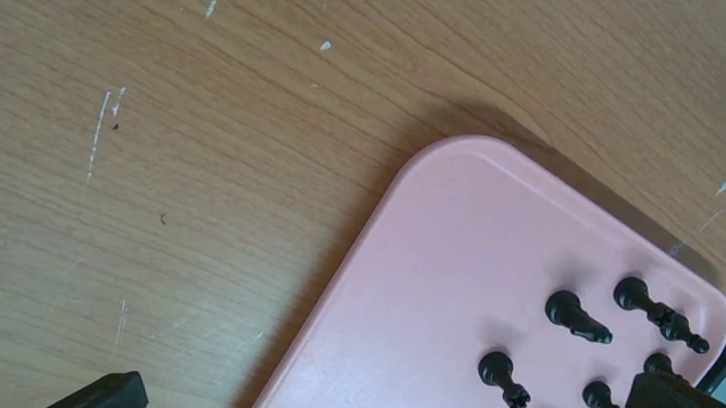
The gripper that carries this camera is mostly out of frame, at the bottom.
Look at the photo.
TCP approach offset of the black pawn at (496,367): 12.6 cm
forward gripper travel left to the pink tray at (378,400): 11.6 cm
the pink tray at (378,400) L-R distance from jaws: left 0.4 cm
fingertip-to-black pawn at (496,367) lateral offset: right 5.3 cm
